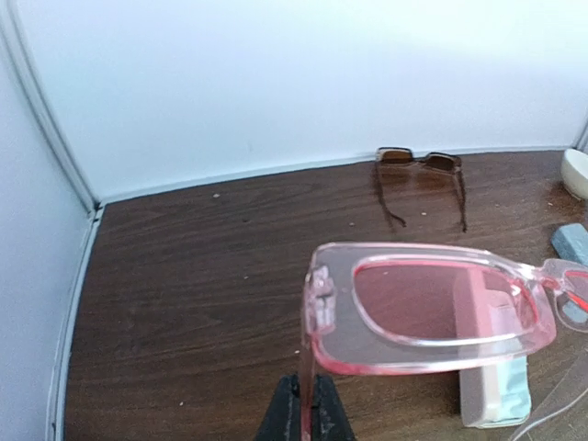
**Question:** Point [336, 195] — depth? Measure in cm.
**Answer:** 45.3 cm

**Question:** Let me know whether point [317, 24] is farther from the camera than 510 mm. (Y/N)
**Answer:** N

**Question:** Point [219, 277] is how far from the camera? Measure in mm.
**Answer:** 360 mm

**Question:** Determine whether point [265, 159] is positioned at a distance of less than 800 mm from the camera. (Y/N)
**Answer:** Y

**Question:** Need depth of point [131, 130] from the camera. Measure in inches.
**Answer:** 16.2 in

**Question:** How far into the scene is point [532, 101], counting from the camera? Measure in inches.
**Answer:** 19.7 in

